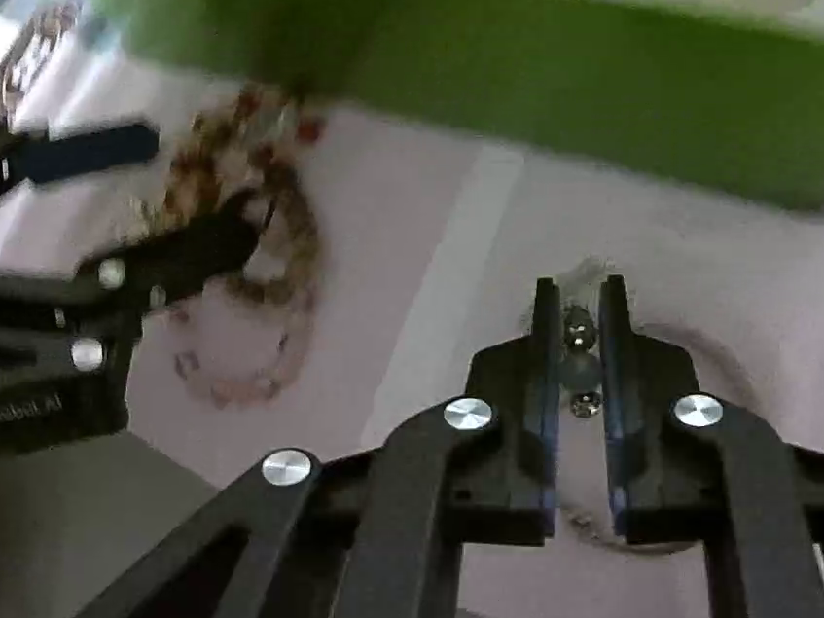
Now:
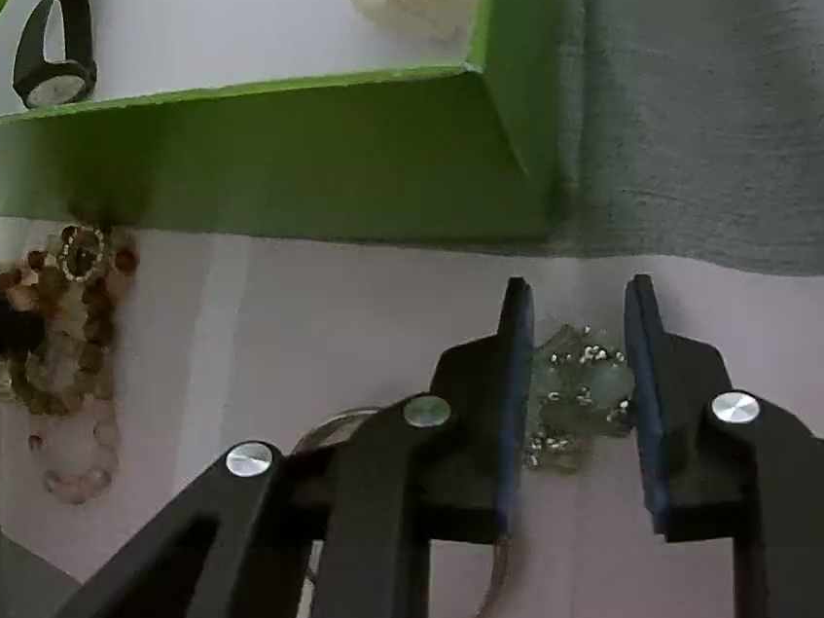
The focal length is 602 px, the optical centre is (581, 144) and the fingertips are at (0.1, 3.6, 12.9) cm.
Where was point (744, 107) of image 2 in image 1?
out of view
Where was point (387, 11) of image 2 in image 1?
out of view
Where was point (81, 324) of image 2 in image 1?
[247, 189]
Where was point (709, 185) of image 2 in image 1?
out of view
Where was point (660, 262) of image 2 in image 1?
out of view
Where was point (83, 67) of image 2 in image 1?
out of view
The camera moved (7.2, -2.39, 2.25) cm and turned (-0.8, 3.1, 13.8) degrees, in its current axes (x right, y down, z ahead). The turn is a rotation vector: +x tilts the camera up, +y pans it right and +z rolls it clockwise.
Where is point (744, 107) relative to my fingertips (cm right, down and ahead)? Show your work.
Same point in image 1: out of view, so can't triangulate
Depth by eye ≈ 16.0 cm
Right of the camera ≈ 4.5 cm
Down from the camera ≈ -1.0 cm
From the fingertips = (right, down, depth) - fingertips = (4.5, -1.0, 16.0) - (0.1, 3.6, 12.9) = (4.4, -4.6, 3.1) cm
Is that point where the fingertips would close? no
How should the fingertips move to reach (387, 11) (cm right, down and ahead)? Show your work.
Same point in image 1: out of view, so can't triangulate
Depth by eye ≈ 15.1 cm
Right of the camera ≈ -5.1 cm
Down from the camera ≈ -3.5 cm
From the fingertips = (right, down, depth) - fingertips = (-5.1, -3.5, 15.1) - (0.1, 3.6, 12.9) = (-5.2, -7.1, 2.2) cm
Is that point where the fingertips would close? no
